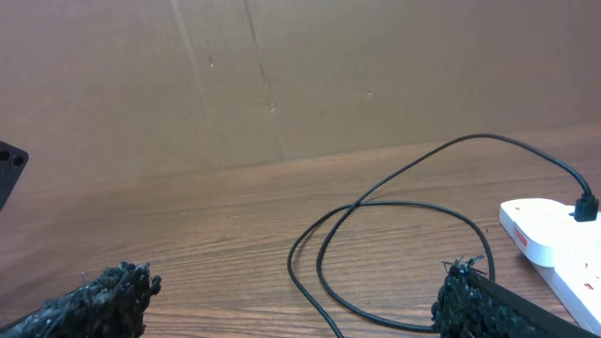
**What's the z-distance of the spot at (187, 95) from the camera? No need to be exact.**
Approximately 64 cm.

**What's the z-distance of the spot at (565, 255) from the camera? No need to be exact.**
Approximately 26 cm.

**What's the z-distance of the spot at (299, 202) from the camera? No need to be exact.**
Approximately 49 cm.

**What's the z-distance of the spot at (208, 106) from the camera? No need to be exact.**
Approximately 64 cm.

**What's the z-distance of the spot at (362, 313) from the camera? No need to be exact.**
Approximately 29 cm.

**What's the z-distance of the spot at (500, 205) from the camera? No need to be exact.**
Approximately 38 cm.

